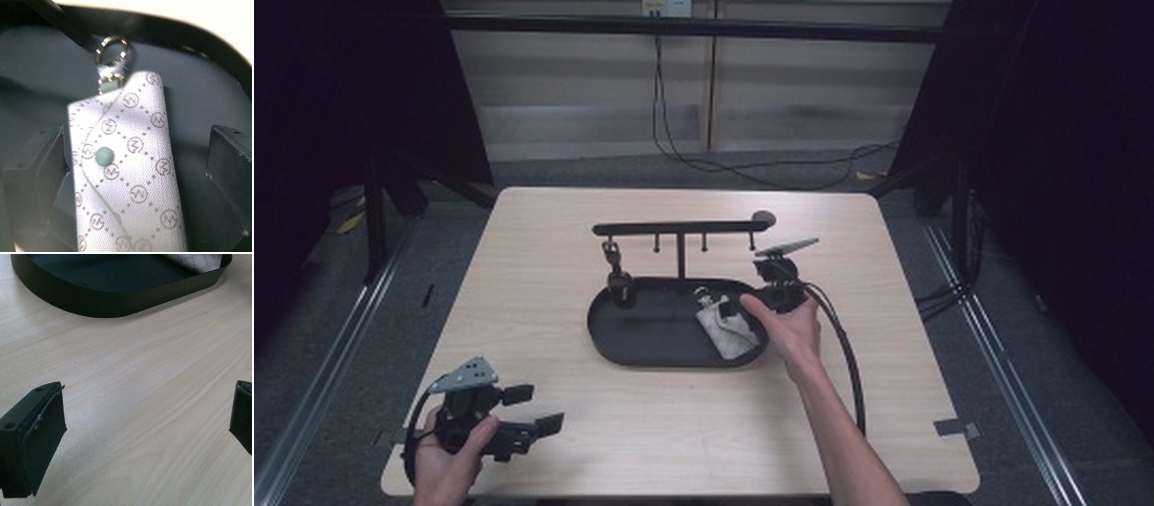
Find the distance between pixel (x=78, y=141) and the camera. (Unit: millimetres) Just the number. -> 132
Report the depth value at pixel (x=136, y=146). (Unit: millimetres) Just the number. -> 118
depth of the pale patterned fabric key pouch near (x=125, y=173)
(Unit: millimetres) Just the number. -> 117
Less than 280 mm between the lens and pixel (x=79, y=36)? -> Yes.
